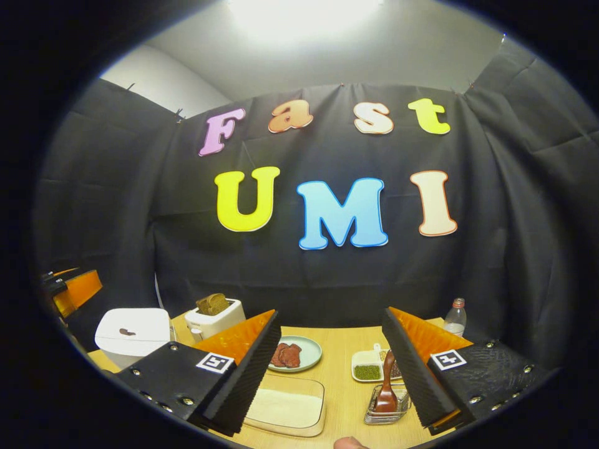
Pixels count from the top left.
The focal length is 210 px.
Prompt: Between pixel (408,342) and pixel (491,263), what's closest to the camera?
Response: pixel (408,342)

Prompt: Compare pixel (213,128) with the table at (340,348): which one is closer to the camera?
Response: the table at (340,348)

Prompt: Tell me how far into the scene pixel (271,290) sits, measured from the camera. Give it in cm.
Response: 80 cm

